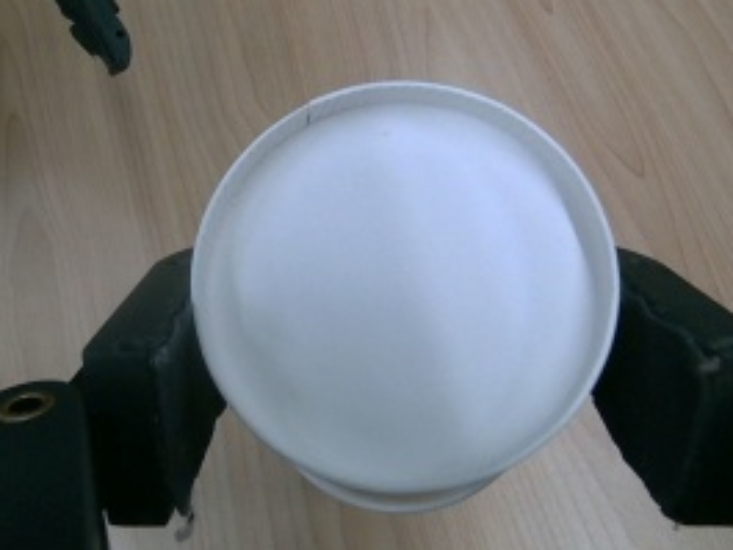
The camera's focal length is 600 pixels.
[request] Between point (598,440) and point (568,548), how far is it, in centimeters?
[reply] My estimate is 4.3 cm.
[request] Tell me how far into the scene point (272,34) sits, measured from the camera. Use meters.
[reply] Approximately 0.311 m.
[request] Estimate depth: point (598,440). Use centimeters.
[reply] Roughly 24.5 cm from the viewpoint.
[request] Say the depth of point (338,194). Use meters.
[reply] About 0.084 m.
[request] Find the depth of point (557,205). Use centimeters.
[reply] The depth is 8.4 cm.
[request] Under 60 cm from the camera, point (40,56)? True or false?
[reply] True.
